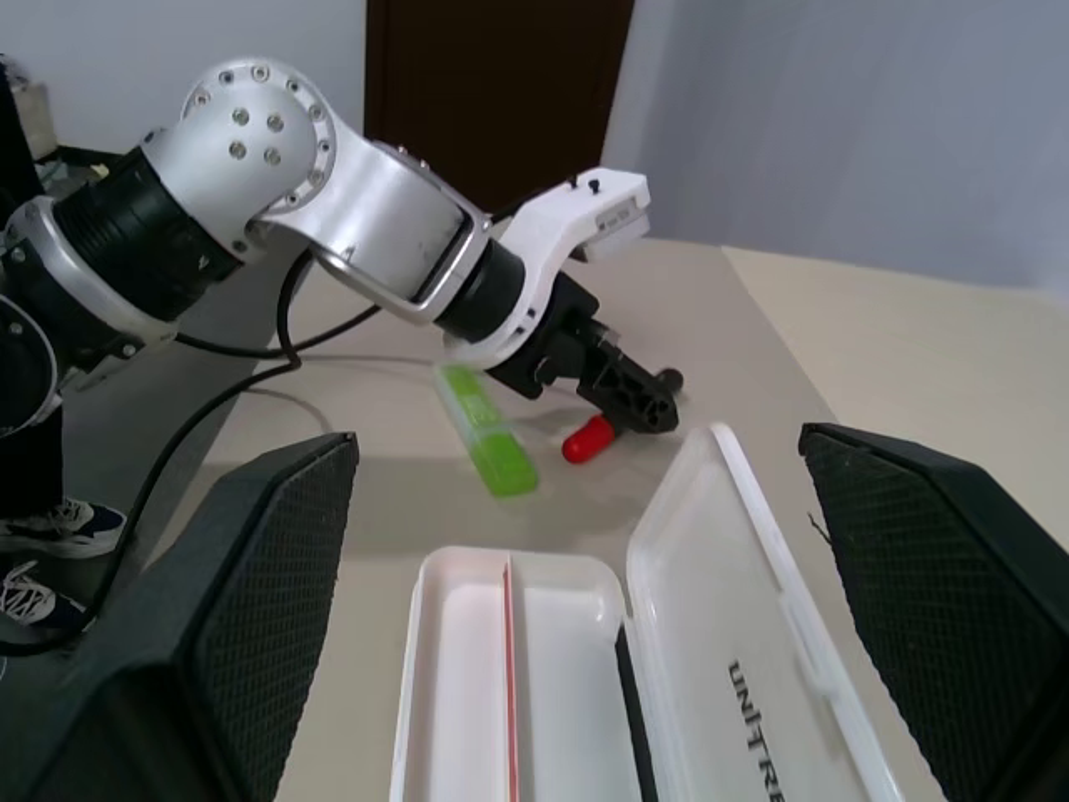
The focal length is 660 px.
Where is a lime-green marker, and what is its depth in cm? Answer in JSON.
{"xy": [486, 430], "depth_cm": 38.8}
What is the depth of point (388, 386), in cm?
41.8
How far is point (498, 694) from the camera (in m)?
0.270
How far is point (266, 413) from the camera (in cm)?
37.8
